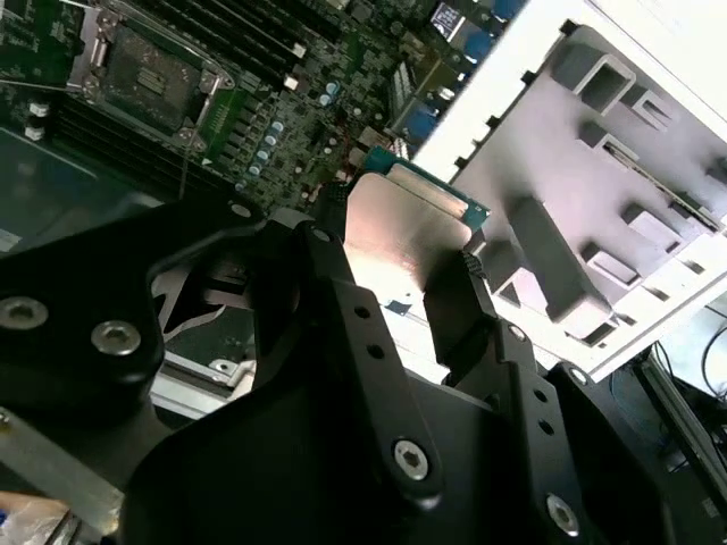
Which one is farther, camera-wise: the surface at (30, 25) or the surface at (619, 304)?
the surface at (619, 304)
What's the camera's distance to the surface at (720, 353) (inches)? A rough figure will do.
57 inches
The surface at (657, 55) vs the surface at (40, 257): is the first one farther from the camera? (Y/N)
Y
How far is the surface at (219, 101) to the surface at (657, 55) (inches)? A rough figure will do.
12 inches
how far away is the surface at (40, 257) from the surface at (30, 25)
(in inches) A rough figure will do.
13 inches
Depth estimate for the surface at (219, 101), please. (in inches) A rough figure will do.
13 inches
